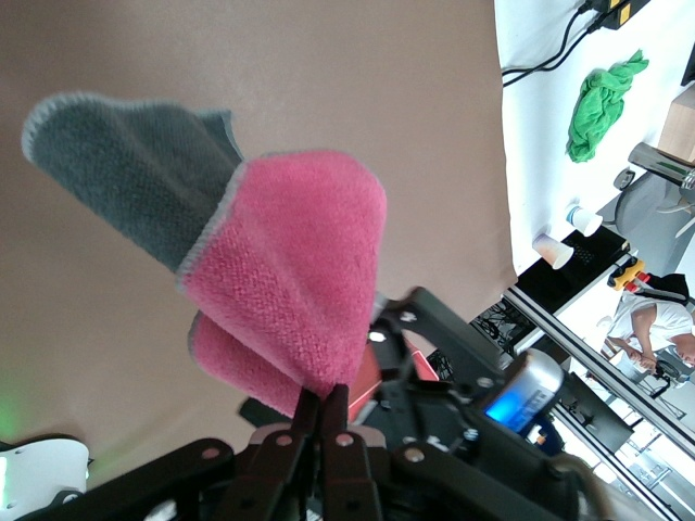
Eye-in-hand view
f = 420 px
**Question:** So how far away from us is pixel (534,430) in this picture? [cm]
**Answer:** 27.5 cm

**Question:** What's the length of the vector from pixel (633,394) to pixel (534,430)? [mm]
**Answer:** 976 mm

